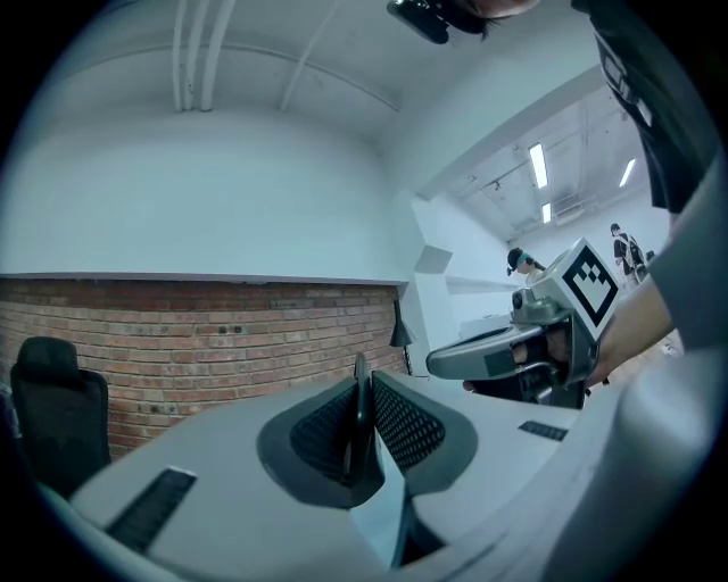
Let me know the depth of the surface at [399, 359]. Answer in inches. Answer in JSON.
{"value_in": 44.2}
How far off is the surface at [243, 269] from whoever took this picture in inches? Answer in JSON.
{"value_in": 25.1}
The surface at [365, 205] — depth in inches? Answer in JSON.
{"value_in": 46.9}
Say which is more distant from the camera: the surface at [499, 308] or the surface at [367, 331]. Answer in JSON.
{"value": "surface at [499, 308]"}
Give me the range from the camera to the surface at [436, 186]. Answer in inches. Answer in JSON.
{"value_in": 47.9}
